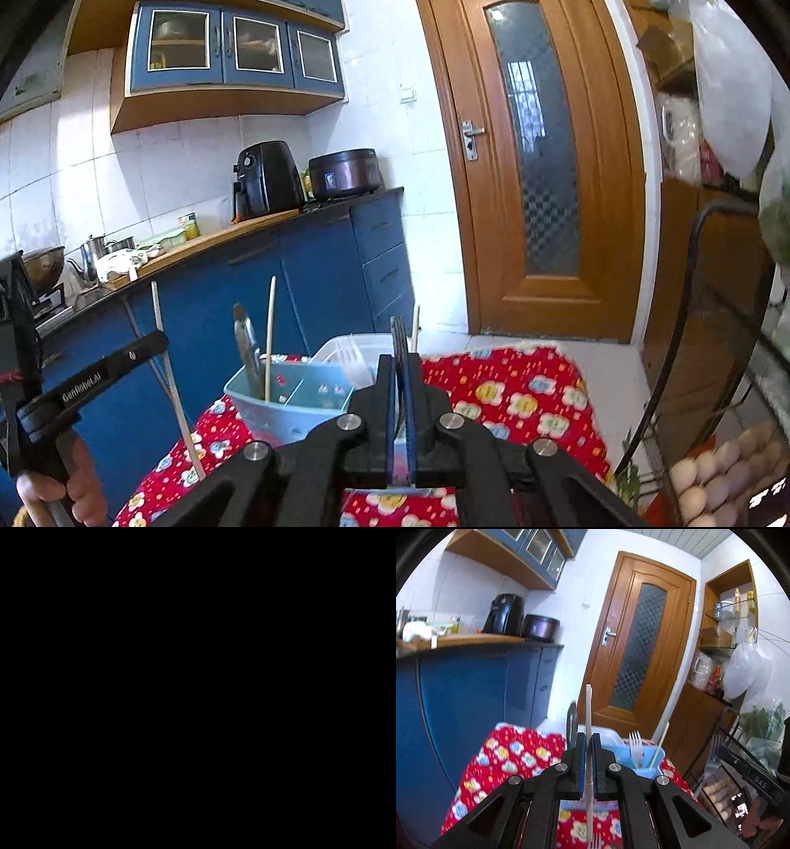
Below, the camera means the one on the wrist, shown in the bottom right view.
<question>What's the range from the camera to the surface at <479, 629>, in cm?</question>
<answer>80.8 cm.</answer>
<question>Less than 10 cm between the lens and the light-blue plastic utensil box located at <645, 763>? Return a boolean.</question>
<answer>False</answer>
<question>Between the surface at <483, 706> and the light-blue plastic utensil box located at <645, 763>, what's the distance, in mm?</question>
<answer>648 mm.</answer>
